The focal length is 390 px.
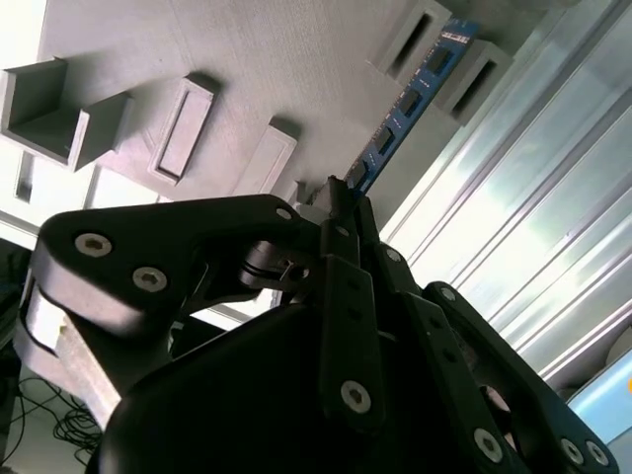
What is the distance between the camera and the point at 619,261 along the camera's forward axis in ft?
0.843

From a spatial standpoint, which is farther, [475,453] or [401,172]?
[401,172]

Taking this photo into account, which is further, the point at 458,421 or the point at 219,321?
the point at 219,321

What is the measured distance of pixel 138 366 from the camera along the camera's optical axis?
0.067 m

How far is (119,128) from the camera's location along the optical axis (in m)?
0.214

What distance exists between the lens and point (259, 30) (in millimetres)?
188

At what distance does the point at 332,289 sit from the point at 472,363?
0.162 ft

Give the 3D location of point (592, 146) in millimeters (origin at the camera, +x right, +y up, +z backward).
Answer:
(157, 50, -219)

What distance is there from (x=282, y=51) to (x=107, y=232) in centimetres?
14.9

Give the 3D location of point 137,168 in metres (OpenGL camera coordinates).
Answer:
(-0.103, 0.039, -0.226)

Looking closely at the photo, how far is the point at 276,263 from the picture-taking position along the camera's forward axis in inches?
4.25

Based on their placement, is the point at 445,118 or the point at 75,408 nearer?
the point at 445,118

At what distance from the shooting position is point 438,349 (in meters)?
0.084

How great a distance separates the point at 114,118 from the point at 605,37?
252 mm

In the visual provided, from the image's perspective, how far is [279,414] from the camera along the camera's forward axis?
6.3 centimetres

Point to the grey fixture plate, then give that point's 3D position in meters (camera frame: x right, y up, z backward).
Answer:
(266, 59), at (-0.024, 0.088, -0.195)

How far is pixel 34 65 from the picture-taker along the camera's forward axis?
7.10 inches

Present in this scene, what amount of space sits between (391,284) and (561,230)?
19.2cm
